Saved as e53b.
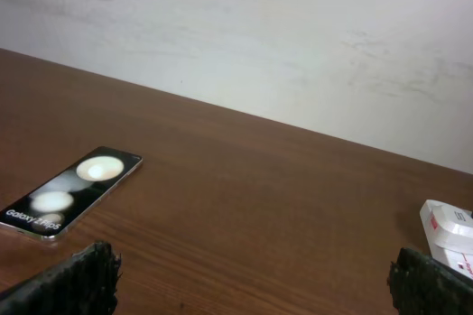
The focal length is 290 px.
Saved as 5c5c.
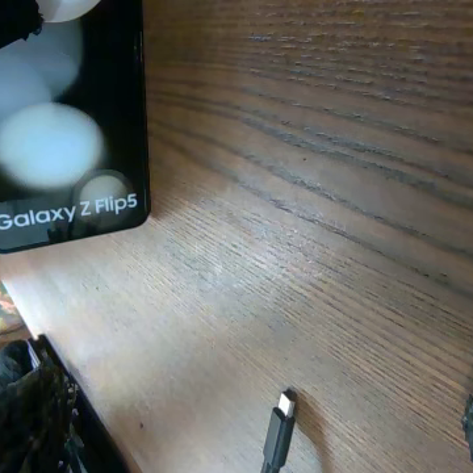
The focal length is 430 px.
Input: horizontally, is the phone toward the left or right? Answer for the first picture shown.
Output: left
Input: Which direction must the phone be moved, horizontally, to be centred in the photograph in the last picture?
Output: right
